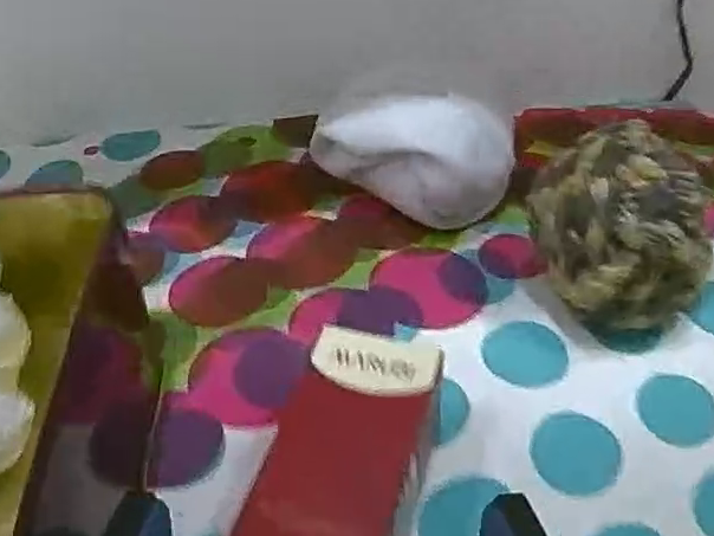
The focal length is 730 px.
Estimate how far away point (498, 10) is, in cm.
26.2
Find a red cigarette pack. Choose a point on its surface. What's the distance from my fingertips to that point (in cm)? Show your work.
Where the fingertips would meet: pixel (320, 497), depth ≈ 13.1 cm
Red cigarette pack: pixel (335, 477), depth ≈ 14.0 cm
Forward = object depth − fingertip depth = 14.0 − 13.1 = 0.9 cm
Right of the fingertips ≈ 0.3 cm
Down from the fingertips ≈ -0.2 cm
Distance = √(forward² + right² + down²) = √(0.9² + 0.3² + (-0.2)²) = 1.0 cm
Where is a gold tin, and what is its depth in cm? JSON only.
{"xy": [64, 253], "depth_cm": 17.4}
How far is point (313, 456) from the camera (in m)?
0.14
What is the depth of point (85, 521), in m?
0.13
